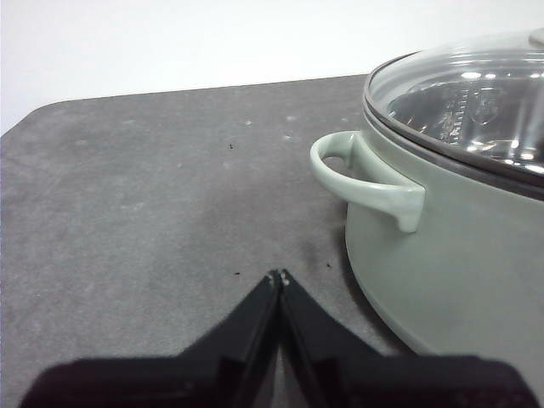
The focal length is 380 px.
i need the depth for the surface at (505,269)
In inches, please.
6.3 inches
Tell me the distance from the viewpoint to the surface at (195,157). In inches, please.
19.0 inches
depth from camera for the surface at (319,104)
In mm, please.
619 millimeters
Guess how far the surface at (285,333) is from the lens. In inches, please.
4.2 inches
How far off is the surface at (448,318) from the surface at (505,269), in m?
0.045 meters
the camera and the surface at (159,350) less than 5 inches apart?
no
